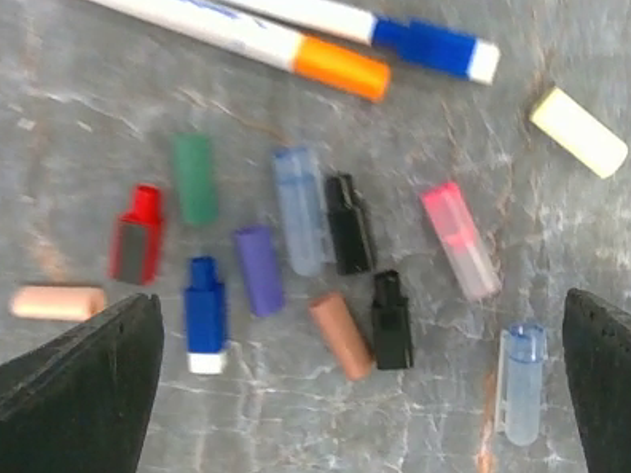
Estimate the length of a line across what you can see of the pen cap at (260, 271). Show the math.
Actual size ≈ 3.1 cm
Edge pixels: (250, 226), (270, 313)
Size in pixels = √((270 - 250)² + (313 - 226)²) = 89 px
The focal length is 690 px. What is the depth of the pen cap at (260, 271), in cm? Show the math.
Distance = focal length × actual size / size in pixels = 690 × 3.1 / 89 = 24.0 cm
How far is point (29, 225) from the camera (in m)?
0.252
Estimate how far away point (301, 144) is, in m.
0.234
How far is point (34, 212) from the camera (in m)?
0.251
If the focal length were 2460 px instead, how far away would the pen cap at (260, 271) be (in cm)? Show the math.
Distance = focal length × actual size / size in pixels = 2460 × 3.1 / 89 = 85.7 cm
